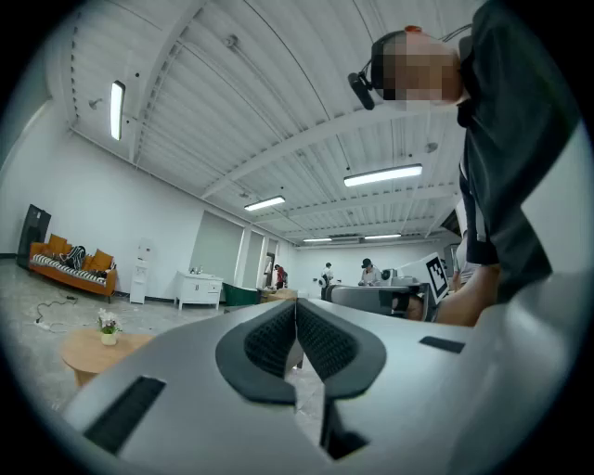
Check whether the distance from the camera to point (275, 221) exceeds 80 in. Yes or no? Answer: yes
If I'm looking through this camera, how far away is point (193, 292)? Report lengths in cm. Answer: 256.1 cm
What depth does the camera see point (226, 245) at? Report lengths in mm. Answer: 4077 mm
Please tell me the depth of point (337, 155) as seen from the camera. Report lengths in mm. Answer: 1972 mm
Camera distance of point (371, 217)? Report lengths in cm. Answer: 386.6 cm
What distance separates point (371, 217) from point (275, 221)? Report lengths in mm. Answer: 3145 mm
